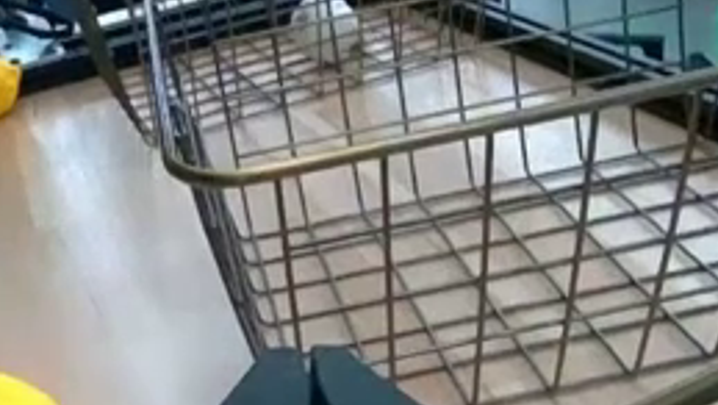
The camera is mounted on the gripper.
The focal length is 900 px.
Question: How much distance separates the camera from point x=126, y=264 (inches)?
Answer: 16.9in.

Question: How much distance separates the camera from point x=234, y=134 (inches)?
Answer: 21.7in.

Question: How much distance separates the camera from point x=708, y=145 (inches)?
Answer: 18.1in.

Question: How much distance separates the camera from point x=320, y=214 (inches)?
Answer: 17.6in.

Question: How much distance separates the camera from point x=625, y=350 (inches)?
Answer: 13.0in.

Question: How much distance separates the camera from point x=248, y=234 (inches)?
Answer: 17.0in.

